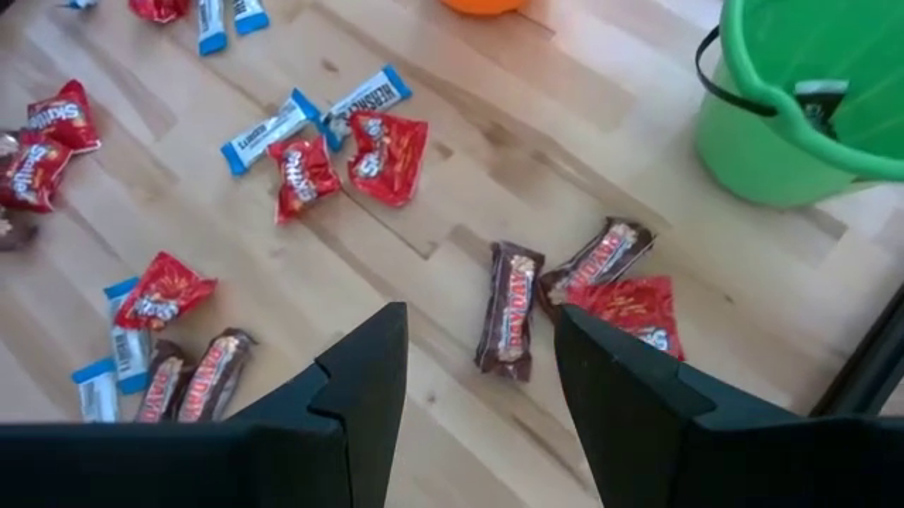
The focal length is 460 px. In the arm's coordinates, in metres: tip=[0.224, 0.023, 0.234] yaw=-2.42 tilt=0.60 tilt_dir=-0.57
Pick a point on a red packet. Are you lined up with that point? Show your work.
Red packet: pixel (630, 305)
Going straight down, the gripper lands at: (523, 344)
Error right in the image ≈ 0.078 m
Error up in the image ≈ 0.028 m
Image right, in the arm's axes = (cos(yaw), sin(yaw)) = (cos(-2.42), sin(-2.42)) = (-0.751, -0.661)
Image up, in the arm's axes = (-sin(yaw), cos(yaw)) = (0.661, -0.751)
Move = error right × image right + error up × image up = 0.078 × (-0.751, -0.661) + 0.028 × (0.661, -0.751) = (-0.040, -0.073) m
Target = tip + move = (0.224, 0.023) + (-0.040, -0.073) = (0.184, -0.050) m
Length of the move = √((-0.040)² + (-0.073)²) = 0.083 m
Lined up (within 0.02 m)? 0.083 ≥ 0.02, so no
